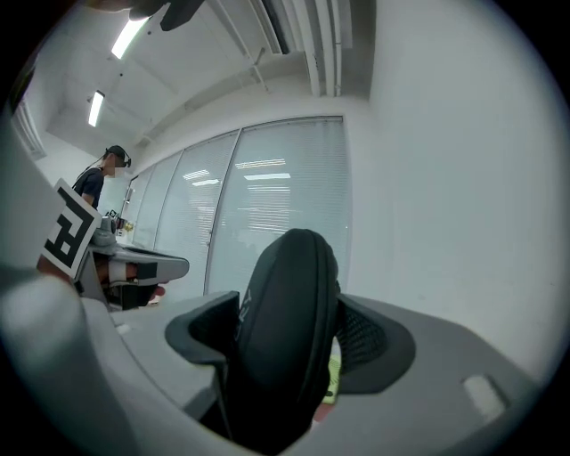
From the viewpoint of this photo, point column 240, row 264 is 96 cm away.
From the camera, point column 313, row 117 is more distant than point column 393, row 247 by 37 cm.
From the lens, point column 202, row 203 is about 119 cm away.
